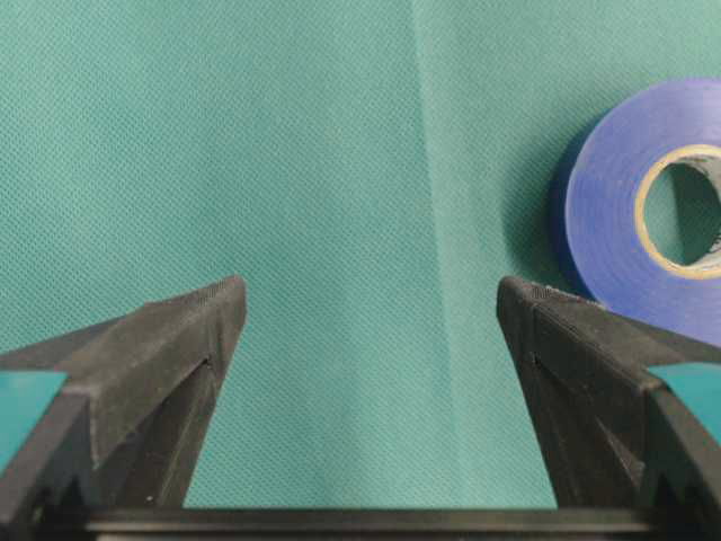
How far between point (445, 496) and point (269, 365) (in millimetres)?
65

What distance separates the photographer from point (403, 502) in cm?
21.3

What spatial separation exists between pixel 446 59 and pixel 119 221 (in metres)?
0.11

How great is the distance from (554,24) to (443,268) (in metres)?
0.08

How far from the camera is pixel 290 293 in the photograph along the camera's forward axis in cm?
21.2

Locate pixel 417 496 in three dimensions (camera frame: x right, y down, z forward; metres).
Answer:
(0.020, 0.069, 0.213)

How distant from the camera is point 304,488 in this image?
212mm

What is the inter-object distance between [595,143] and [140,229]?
131 millimetres

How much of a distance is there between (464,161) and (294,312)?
67 mm

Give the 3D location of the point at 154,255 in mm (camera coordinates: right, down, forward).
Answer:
(-57, -3, 211)

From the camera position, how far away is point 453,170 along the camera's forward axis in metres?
0.21

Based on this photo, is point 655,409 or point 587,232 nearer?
point 655,409

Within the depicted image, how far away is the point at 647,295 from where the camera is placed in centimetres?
19.7

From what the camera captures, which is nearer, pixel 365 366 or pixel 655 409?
pixel 655 409

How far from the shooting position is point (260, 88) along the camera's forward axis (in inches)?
8.30

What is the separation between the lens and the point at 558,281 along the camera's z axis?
213mm

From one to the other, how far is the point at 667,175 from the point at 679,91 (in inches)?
1.10

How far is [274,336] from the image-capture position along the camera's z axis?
0.21m

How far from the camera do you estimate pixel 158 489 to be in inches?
4.38

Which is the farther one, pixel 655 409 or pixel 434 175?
pixel 434 175

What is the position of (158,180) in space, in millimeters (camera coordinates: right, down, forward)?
(-56, -25, 210)
